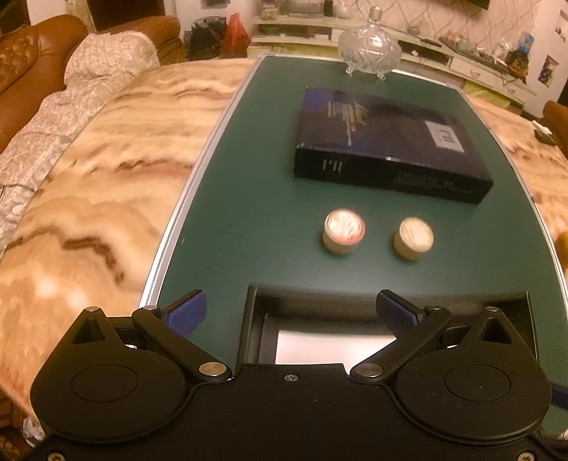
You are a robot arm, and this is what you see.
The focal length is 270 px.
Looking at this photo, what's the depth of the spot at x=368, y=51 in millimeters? Approximately 452 mm.
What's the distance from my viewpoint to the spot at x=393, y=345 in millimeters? Approximately 70 mm.
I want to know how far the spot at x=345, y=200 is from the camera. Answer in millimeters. Approximately 304 mm.
